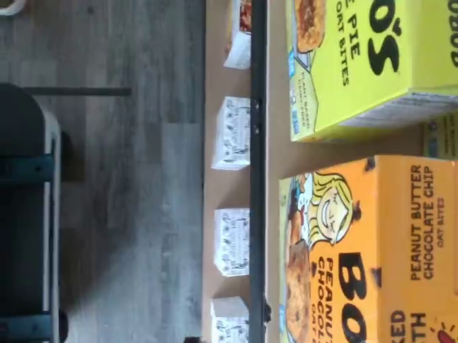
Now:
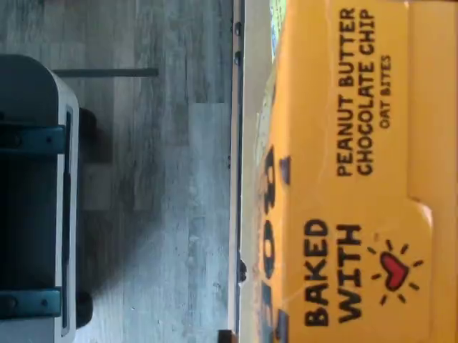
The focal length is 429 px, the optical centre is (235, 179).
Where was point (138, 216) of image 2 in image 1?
[111, 234]
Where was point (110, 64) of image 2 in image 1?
[82, 83]
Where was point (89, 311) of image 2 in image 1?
[65, 329]
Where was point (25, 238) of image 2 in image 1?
[12, 264]
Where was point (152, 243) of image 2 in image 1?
[126, 260]
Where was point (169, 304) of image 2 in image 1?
[142, 319]
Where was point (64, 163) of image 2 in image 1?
[49, 189]
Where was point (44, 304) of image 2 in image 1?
[35, 329]
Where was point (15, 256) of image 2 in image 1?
[2, 282]
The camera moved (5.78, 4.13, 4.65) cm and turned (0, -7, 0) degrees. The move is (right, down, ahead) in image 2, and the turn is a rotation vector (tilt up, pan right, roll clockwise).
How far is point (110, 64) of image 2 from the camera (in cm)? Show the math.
In image 1: (82, 83)
Lens distortion: small
Without the rotation = (82, 83) rotated by (0, 7, 0) degrees = (139, 86)
Shift in x = 139 − 110 = 29 px
Pixels from centre = 139 − 235 = -96 px
Depth = (focal length × move right − pixels from centre × move ahead) / shift = (429 × 5.78 − (-96) × 4.65) / 29 = (2479.62 − (-446.4)) / 29 = 2926.02 / 29 = 100.9 cm
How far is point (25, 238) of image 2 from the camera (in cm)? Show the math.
In image 1: (12, 264)
Lens distortion: small
Without the rotation = (12, 264) rotated by (0, 7, 0) degrees = (75, 260)
Shift in x = 75 − 25 = 50 px
Pixels from centre = 75 − 235 = -160 px
Depth = (focal length × move right − pixels from centre × move ahead) / shift = (429 × 5.78 − (-160) × 4.65) / 50 = (2479.62 − (-744)) / 50 = 3223.62 / 50 = 64.5 cm
